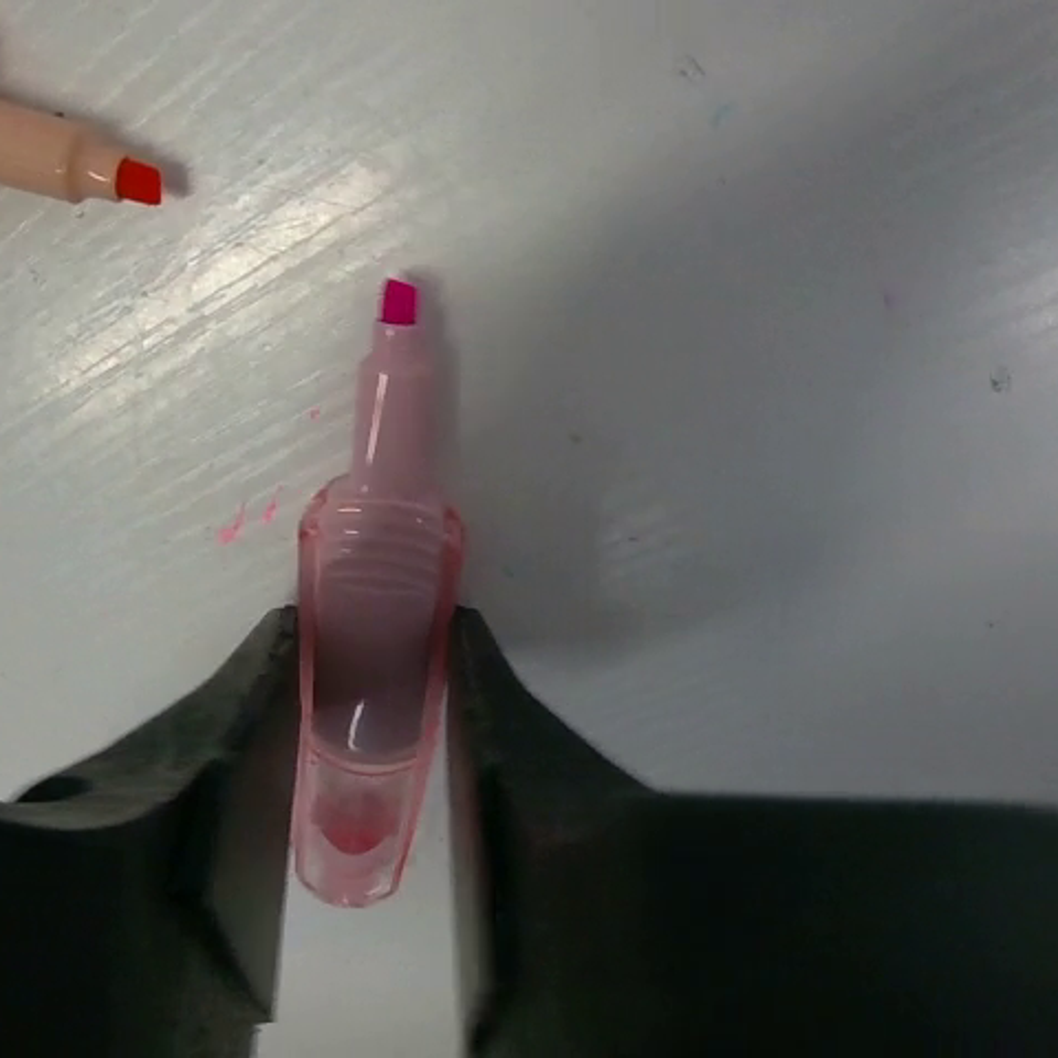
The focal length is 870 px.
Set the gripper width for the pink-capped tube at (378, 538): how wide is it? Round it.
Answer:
Close to 1in.
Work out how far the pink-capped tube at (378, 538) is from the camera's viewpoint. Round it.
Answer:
I'd estimate 5in.
